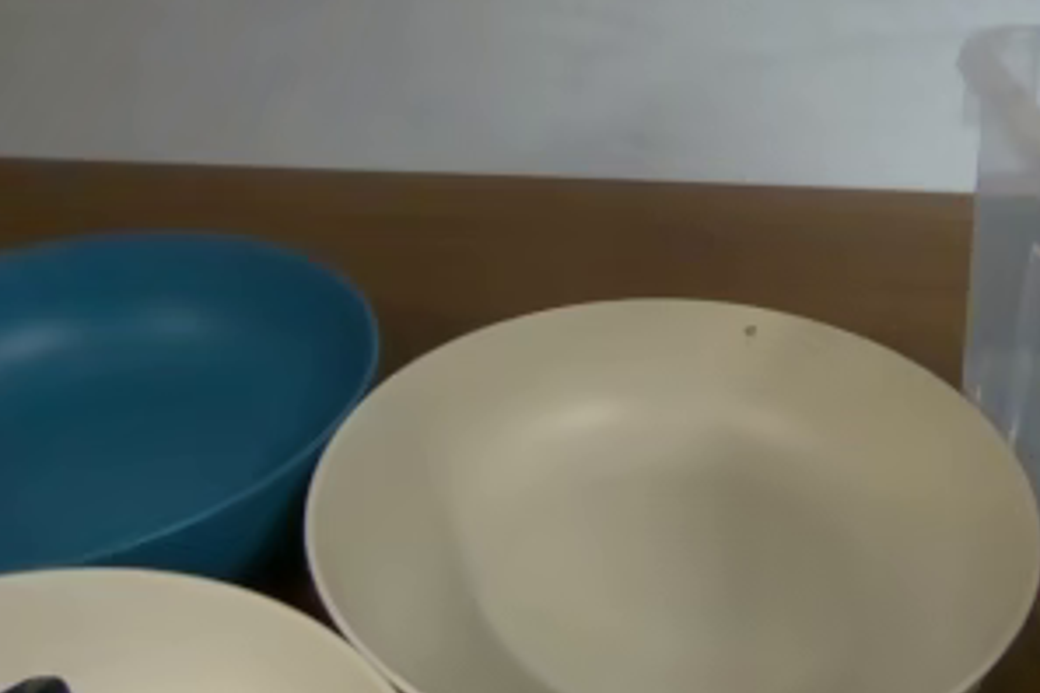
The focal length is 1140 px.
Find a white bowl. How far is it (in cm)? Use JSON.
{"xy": [670, 526], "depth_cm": 37.7}
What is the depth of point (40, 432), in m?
0.42
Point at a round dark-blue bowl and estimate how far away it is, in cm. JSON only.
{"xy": [64, 407], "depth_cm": 43.0}
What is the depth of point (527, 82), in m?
0.61
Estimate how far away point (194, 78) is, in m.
0.62
